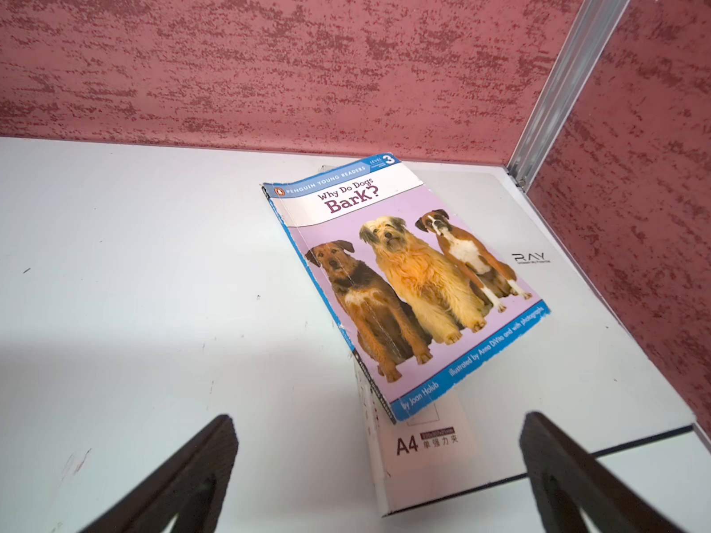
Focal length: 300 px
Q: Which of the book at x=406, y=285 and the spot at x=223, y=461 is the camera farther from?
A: book at x=406, y=285
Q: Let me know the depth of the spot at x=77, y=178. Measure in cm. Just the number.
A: 32.4
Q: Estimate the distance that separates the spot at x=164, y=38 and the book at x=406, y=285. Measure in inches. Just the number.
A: 14.2
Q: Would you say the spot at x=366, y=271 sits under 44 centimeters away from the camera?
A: yep
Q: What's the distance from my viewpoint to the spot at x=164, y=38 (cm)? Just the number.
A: 33.4
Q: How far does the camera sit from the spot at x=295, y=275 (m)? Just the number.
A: 0.267
